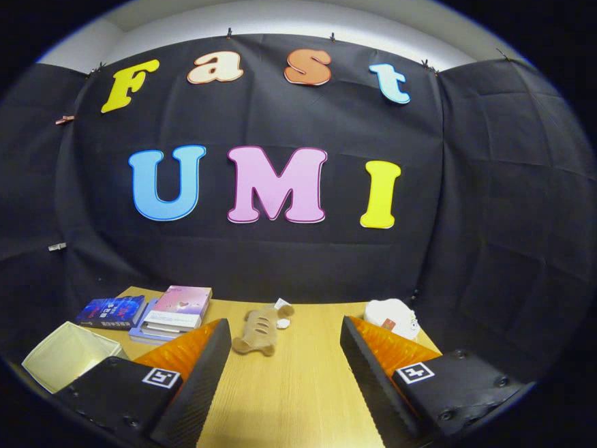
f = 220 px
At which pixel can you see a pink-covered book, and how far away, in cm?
[180, 305], 56.2 cm
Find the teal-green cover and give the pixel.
Not visible
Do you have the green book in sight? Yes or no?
No
